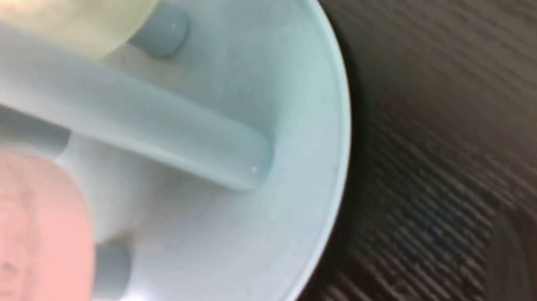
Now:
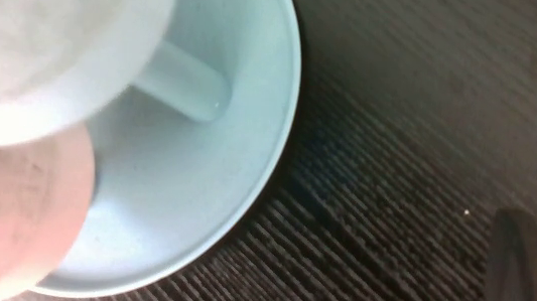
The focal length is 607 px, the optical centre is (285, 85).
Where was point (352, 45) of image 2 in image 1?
[414, 86]
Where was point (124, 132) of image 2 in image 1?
[157, 208]
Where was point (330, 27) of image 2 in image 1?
[387, 66]
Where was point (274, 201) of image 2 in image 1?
[330, 289]
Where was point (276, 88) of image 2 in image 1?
[324, 144]
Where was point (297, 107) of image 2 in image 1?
[352, 166]
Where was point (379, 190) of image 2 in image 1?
[464, 272]
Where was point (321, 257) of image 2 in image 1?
out of view
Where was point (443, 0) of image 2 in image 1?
[528, 19]
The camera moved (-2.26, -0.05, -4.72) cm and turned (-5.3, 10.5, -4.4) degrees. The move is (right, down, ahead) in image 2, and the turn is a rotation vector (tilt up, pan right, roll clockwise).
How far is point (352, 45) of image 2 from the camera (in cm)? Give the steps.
In image 1: (414, 86)
Lens distortion: small
With the camera's turn undone = (414, 86) rotated by (5.3, -10.5, 4.4) degrees = (303, 36)
Parallax in x = 303 - 352 = -49 px
Pixels from centre = 303 - 285 = 18 px
Depth = (focal length · move right - pixels from centre · move ahead) / parallax = (607 · (-2.26) - 18 · (-4.72)) / (-49) = (-1371.82 - (-84.96)) / (-49) = -1286.86 / (-49) = 26.3 cm
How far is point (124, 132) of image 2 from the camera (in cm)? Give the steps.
In image 1: (157, 208)
Lens distortion: small
With the camera's turn undone = (157, 208) rotated by (5.3, -10.5, 4.4) degrees = (30, 141)
Parallax in x = 30 - 124 = -94 px
Pixels from centre = 30 - 285 = -255 px
Depth = (focal length · move right - pixels from centre · move ahead) / parallax = (607 · (-2.26) - (-255) · (-4.72)) / (-94) = (-1371.82 - 1203.6) / (-94) = -2575.42 / (-94) = 27.4 cm
